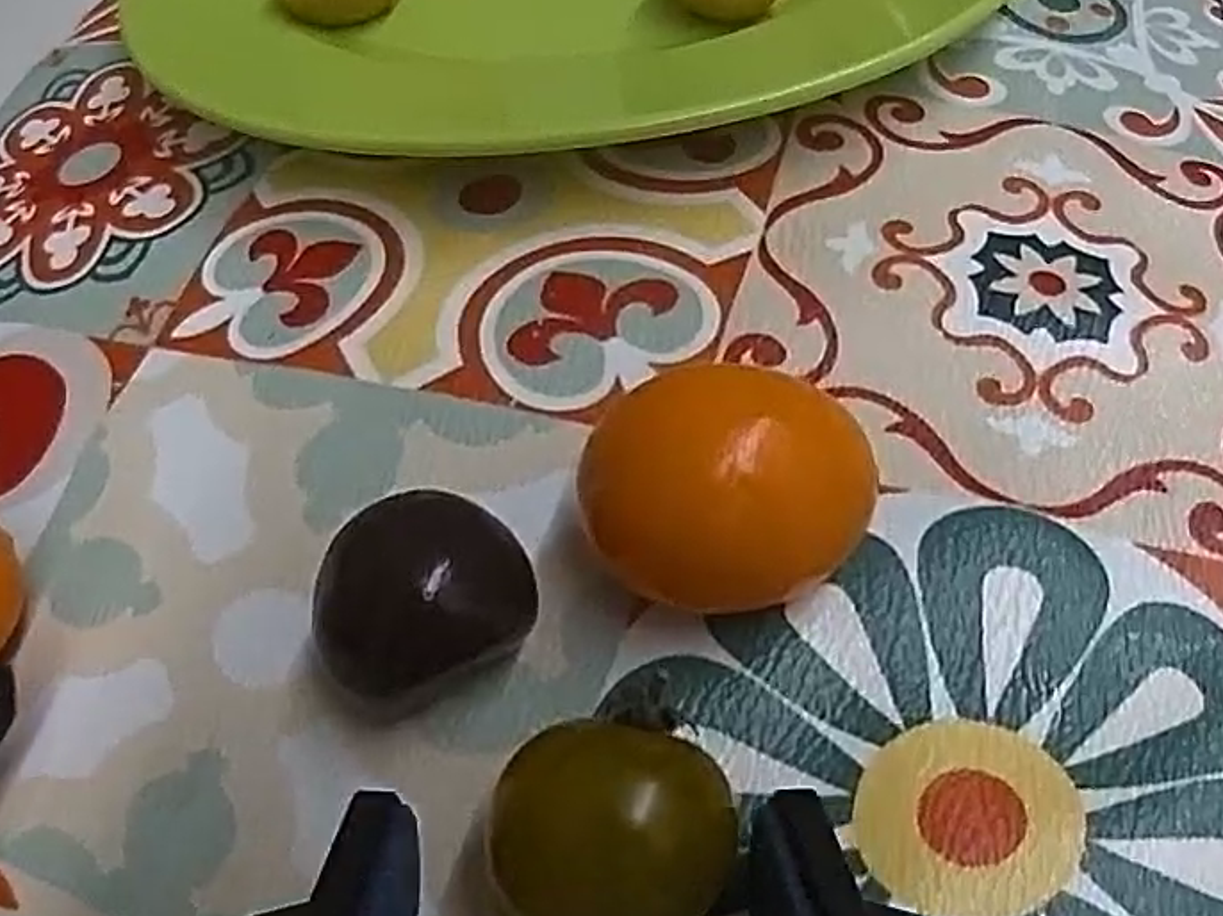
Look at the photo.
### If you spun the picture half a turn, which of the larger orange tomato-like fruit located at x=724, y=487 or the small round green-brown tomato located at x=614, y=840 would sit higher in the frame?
The small round green-brown tomato.

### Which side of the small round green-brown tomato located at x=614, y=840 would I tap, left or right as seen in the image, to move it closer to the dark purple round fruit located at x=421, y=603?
Right.

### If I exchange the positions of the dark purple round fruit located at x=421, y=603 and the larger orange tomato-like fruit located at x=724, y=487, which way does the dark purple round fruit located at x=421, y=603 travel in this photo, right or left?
Right.

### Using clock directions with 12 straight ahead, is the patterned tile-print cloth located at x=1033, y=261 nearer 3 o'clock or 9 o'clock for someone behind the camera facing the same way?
3 o'clock.

